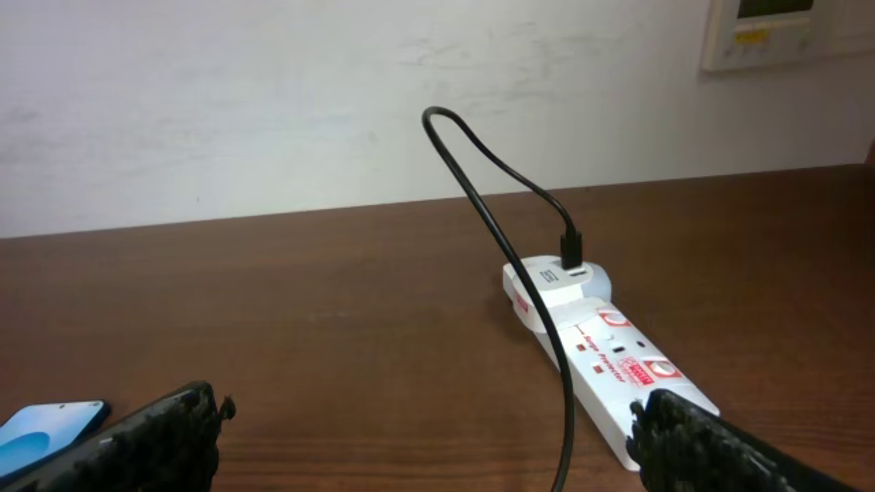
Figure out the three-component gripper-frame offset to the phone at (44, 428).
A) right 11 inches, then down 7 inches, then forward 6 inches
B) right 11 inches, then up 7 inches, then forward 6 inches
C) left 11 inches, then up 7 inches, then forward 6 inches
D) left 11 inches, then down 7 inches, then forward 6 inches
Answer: D) left 11 inches, then down 7 inches, then forward 6 inches
